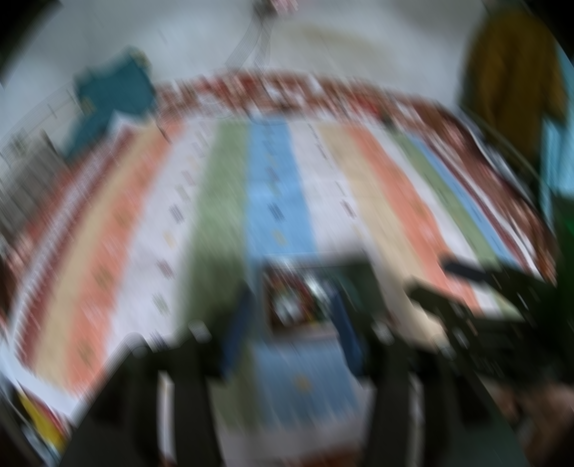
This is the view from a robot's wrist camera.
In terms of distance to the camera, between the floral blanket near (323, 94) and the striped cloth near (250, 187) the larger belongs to the floral blanket.
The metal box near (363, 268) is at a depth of 0.293 m.
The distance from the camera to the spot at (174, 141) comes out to 0.540 m.
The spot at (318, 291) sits 0.313 m from the camera.
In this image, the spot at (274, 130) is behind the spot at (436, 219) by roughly 0.161 m.
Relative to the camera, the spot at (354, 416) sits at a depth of 0.190 m.
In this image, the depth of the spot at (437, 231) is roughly 0.430 m.
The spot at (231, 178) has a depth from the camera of 0.458 m.
